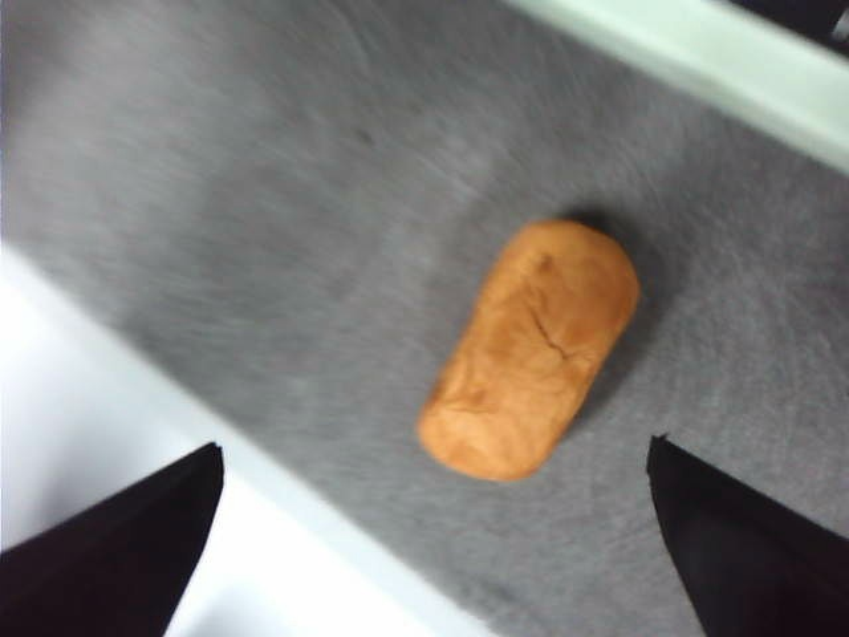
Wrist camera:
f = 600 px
How wide should I open the fingers to get around the potato located at x=531, y=348?
Answer: Approximately 4.3 centimeters.
Along its longest axis, how long is the potato located at x=531, y=348?
Answer: 8.9 centimeters or so.
Find the depth of the potato located at x=531, y=348.
Answer: About 18.1 centimeters from the camera.
